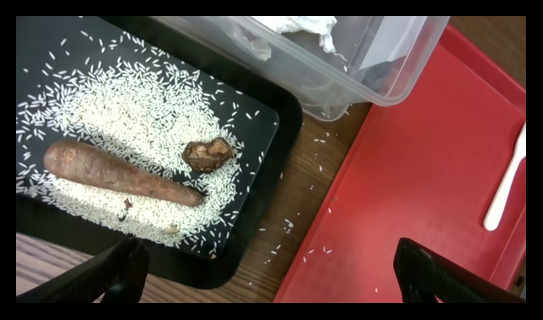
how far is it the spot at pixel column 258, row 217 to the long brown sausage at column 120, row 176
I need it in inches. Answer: 4.7 in
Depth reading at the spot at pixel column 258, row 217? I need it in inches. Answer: 9.1 in
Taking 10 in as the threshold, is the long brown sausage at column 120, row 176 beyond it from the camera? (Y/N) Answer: N
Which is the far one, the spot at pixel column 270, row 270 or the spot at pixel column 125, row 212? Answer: The spot at pixel column 270, row 270
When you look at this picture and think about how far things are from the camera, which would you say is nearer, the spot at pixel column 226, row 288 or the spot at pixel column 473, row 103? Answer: The spot at pixel column 226, row 288
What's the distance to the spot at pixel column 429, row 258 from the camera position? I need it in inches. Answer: 2.9 in
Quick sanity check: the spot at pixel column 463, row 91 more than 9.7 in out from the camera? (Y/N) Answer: Y
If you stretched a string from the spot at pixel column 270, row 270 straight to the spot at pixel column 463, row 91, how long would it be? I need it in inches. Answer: 12.5 in
